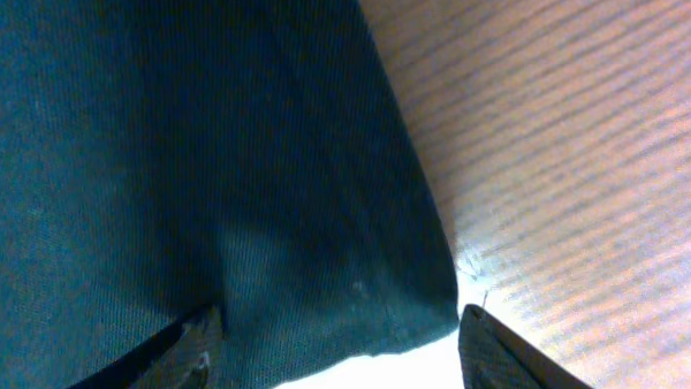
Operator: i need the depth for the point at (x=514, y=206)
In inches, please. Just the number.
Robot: 4
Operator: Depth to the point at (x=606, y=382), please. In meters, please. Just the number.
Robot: 0.12
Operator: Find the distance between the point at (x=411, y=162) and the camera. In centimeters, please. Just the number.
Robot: 9
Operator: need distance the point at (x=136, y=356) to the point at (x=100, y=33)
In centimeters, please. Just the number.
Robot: 6
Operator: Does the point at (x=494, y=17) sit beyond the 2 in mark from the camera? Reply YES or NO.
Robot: YES
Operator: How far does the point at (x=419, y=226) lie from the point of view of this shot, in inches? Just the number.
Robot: 4
